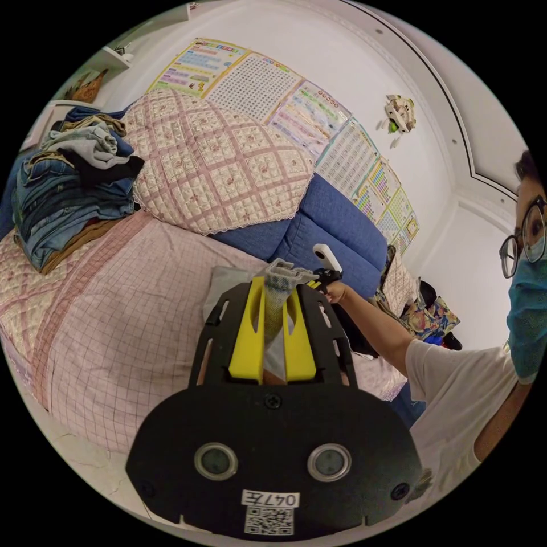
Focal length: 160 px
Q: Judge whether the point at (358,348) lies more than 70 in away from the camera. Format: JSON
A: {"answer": false}
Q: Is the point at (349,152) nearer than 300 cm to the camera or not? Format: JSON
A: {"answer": true}
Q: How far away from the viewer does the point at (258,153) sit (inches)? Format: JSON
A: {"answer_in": 32.6}
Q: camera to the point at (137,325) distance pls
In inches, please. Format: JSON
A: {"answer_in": 13.1}
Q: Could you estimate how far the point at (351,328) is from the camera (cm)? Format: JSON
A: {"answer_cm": 95.5}
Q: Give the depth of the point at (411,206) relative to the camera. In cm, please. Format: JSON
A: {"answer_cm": 208.6}
